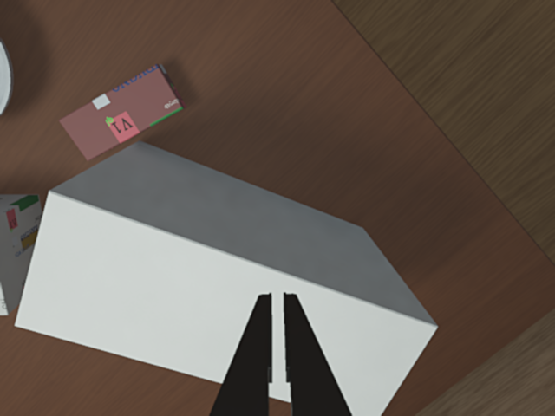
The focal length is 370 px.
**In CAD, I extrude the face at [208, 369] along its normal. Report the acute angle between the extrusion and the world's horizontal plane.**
Roughly 90 degrees.

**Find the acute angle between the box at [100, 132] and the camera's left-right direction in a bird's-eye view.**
Roughly 27 degrees.

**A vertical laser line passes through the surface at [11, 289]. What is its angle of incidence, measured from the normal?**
Roughly 90 degrees.

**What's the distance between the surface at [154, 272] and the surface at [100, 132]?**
Roughly 17 centimetres.

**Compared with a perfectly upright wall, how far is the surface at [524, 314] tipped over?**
Roughly 90 degrees.

